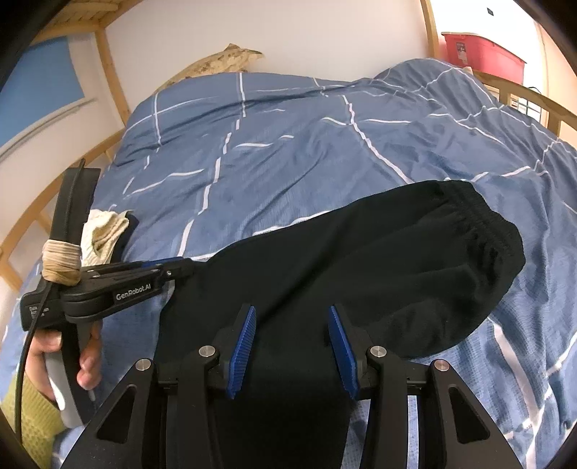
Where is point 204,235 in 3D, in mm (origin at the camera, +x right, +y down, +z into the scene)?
(-114, -17, 275)

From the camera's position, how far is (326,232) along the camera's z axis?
196 millimetres

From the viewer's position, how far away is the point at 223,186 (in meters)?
0.372

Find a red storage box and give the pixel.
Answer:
(480, 51)

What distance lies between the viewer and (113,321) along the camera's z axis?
0.186 meters

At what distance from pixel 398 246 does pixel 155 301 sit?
0.805ft

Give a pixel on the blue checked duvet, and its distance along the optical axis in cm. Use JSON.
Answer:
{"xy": [289, 137], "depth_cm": 42.9}

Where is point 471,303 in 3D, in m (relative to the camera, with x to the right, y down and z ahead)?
(0.121, 0.037, 0.111)

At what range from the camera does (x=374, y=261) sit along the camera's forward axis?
16.5 centimetres

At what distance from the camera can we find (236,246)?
216 mm

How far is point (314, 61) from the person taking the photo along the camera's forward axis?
0.826 m

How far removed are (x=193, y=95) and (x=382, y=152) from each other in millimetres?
708

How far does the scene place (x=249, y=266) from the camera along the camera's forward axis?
0.642 feet

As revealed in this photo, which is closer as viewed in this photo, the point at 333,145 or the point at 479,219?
the point at 479,219

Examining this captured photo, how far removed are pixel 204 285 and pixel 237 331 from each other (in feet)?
0.386

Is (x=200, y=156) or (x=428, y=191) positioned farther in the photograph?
(x=200, y=156)

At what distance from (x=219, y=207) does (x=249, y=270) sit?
0.563ft

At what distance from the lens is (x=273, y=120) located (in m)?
0.493

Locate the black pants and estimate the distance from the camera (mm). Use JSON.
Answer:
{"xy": [361, 267], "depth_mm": 164}

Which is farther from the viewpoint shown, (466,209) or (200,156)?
(200,156)
